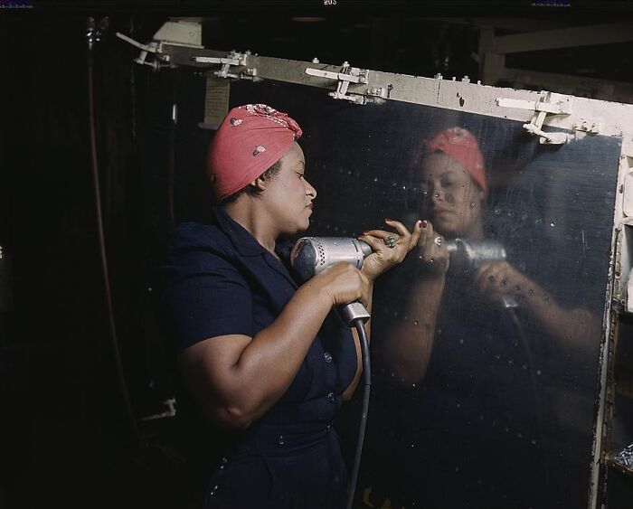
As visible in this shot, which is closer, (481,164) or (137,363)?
(481,164)

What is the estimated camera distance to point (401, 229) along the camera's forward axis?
1817 millimetres

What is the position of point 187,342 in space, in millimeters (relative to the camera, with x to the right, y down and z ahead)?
(-306, 208, 1574)

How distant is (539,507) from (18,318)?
124 inches

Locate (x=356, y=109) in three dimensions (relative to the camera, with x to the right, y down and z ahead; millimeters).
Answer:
(115, -415, 1902)

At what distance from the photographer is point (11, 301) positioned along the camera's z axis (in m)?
3.63

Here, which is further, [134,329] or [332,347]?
[134,329]

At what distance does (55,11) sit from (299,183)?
0.93 m

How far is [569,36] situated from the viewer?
2637 mm

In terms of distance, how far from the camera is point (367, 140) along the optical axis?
1891 millimetres

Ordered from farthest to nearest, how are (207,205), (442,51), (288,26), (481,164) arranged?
(288,26) → (442,51) → (207,205) → (481,164)

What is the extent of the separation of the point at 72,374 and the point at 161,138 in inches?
66.6

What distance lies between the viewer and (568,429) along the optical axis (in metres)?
1.52

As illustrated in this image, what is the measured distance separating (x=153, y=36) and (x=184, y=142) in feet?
1.55

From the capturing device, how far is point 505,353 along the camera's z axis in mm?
1622

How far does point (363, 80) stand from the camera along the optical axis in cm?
184

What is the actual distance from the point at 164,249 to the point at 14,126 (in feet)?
4.05

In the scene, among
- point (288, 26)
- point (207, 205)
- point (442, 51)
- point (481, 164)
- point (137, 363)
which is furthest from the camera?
point (288, 26)

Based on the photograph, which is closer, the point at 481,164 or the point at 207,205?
the point at 481,164

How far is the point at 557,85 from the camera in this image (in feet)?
10.6

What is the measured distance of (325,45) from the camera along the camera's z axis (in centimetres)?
492

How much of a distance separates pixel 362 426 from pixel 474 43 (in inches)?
86.2

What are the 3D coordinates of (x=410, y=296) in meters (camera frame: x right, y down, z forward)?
(0.26, 0.12, 1.85)
